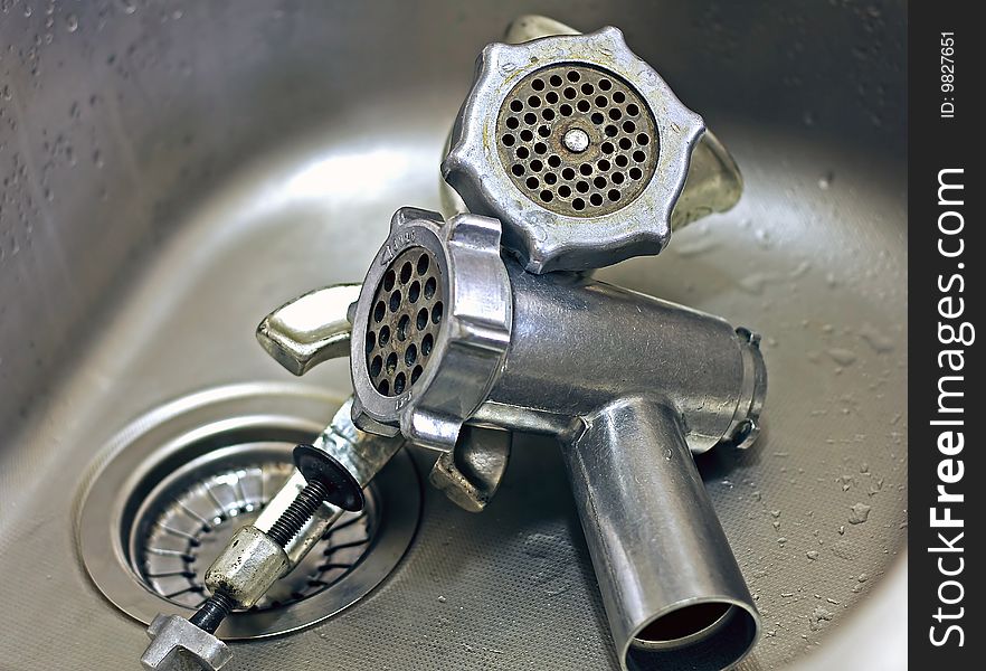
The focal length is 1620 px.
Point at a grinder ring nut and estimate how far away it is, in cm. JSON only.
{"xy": [428, 327], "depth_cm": 46.9}
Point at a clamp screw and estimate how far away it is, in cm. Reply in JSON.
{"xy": [294, 517], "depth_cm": 52.5}
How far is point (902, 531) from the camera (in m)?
0.561
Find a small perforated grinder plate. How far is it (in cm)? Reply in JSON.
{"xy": [404, 321], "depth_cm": 48.1}
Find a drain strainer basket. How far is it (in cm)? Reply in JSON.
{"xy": [220, 495], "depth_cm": 59.7}
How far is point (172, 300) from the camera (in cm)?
65.5
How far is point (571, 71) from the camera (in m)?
0.508
